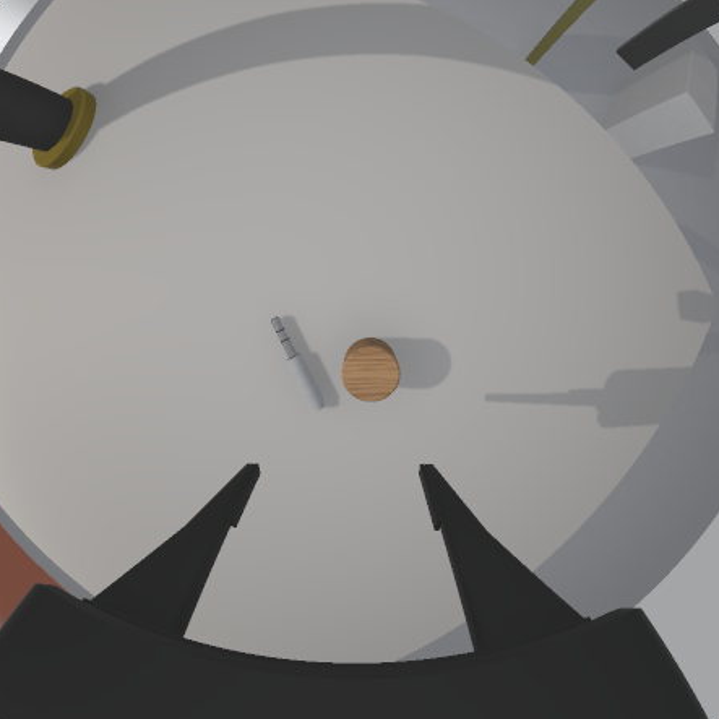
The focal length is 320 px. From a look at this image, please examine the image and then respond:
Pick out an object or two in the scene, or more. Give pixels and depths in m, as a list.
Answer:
- plug (299, 367): 0.214 m
- cylinder (370, 370): 0.194 m

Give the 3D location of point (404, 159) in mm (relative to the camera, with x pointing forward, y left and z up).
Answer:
(188, -31, 137)

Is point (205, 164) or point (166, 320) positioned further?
point (166, 320)

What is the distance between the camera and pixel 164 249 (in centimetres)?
20.3

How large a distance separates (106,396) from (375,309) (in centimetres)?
26.1

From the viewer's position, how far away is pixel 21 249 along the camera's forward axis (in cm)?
19.4

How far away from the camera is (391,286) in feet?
0.69

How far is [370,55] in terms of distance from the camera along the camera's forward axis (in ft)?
0.54

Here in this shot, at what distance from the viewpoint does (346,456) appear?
24.3 cm

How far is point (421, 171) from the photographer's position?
190 millimetres

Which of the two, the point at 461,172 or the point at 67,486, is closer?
the point at 461,172

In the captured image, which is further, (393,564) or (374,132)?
(393,564)

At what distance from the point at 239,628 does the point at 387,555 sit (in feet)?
0.96

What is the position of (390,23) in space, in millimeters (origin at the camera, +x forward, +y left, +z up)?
(153, -25, 273)

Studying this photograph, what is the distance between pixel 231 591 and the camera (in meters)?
0.30

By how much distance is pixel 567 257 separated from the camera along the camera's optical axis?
0.662 ft

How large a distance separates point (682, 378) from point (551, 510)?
0.22 m

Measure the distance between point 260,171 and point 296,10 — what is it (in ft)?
0.56
